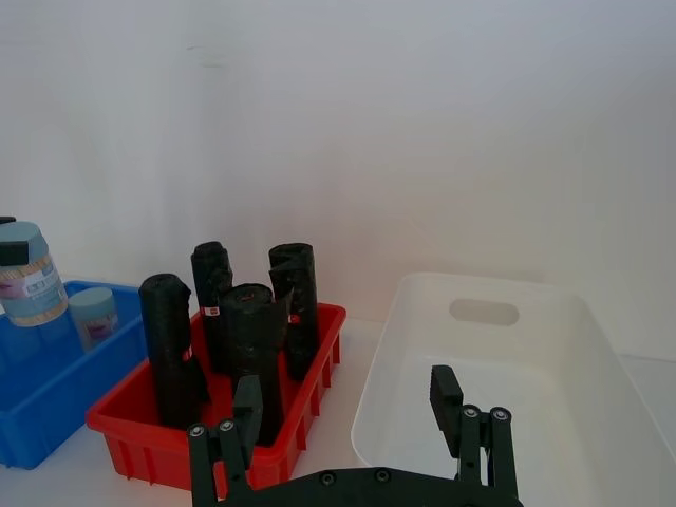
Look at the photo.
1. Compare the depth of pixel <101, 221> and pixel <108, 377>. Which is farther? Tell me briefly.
Comparing how far pixel <101, 221> and pixel <108, 377> are from the camera, the farther is pixel <101, 221>.
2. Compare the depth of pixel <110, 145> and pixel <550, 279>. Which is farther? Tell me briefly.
Comparing how far pixel <110, 145> and pixel <550, 279> are from the camera, the farther is pixel <110, 145>.
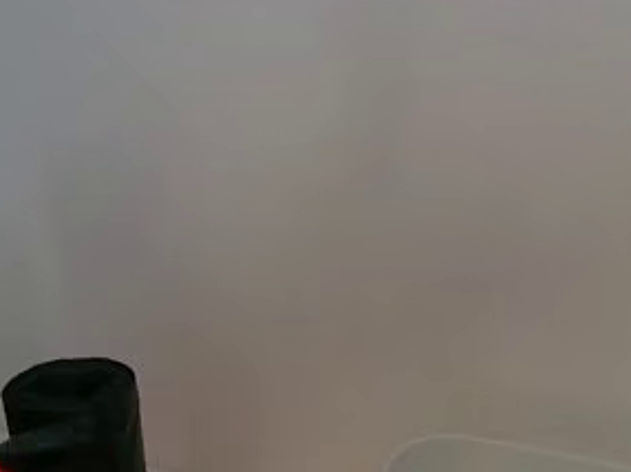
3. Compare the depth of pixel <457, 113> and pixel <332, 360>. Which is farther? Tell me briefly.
Comparing how far pixel <457, 113> and pixel <332, 360> are from the camera, the farther is pixel <332, 360>.
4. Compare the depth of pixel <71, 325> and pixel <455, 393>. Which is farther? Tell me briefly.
Comparing how far pixel <71, 325> and pixel <455, 393> are from the camera, the farther is pixel <71, 325>.
